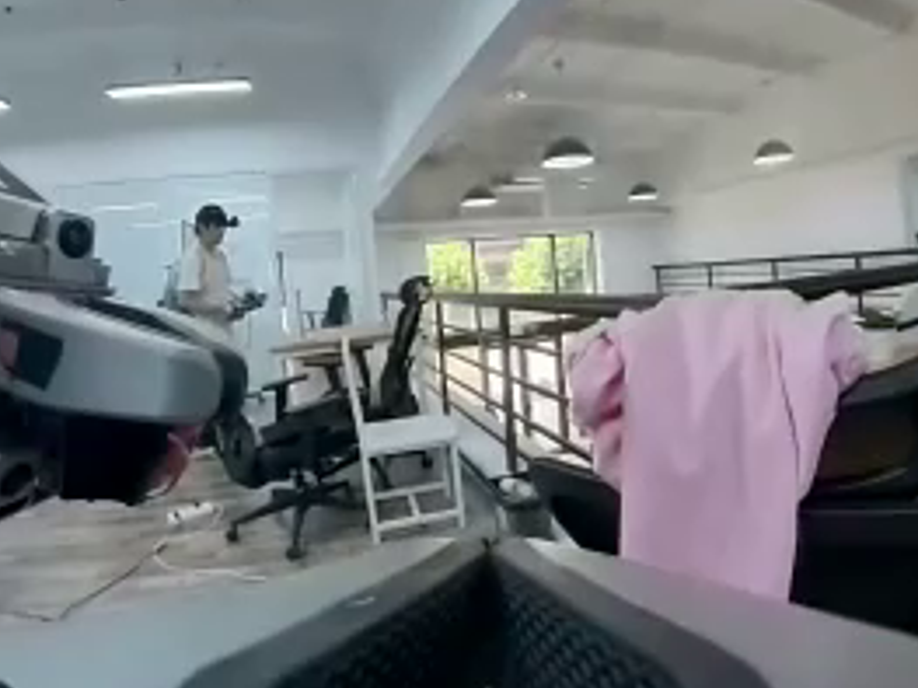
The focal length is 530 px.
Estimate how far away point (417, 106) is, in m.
3.685
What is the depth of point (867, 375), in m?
0.283
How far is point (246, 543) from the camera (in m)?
2.165
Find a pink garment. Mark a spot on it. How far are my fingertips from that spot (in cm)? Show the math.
Where the fingertips would meet: pixel (463, 531), depth ~ 10.7 cm
Pink garment: pixel (706, 399), depth ~ 30.1 cm
Ahead = object depth - fingertip depth = 30.1 - 10.7 = 19.4 cm
Right of the fingertips ~ 13.3 cm
Down from the fingertips ~ 1.7 cm
Total distance = sqrt(ahead**2 + right**2 + down**2) = sqrt(19.4**2 + 13.3**2 + 1.7**2) = 23.6 cm
